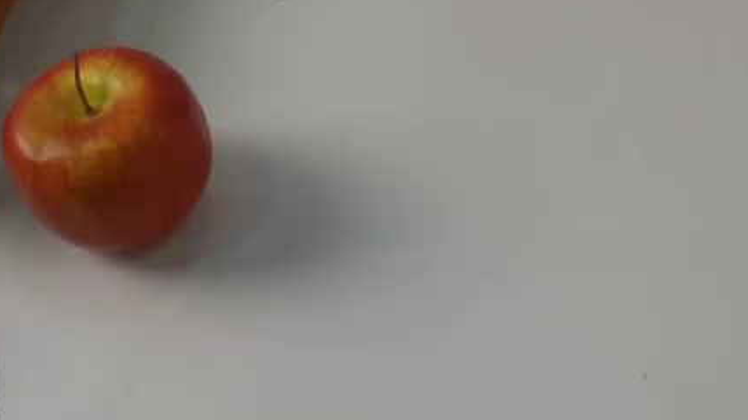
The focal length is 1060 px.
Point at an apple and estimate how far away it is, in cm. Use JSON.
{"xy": [108, 149], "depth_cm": 41.1}
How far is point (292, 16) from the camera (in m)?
0.54
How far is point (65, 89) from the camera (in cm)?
43.4
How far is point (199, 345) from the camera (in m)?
0.42
